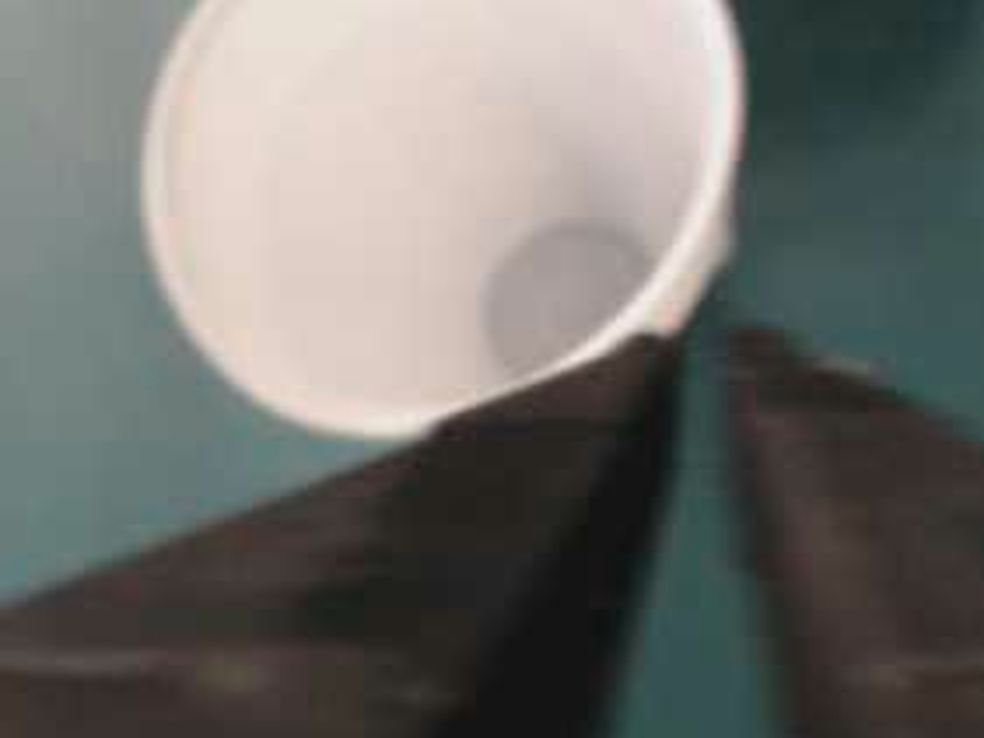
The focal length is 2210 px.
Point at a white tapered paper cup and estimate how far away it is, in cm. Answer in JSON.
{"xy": [446, 138], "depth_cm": 33.2}
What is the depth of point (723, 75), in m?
0.273
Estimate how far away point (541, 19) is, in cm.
31.3
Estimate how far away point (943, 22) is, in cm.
35.2
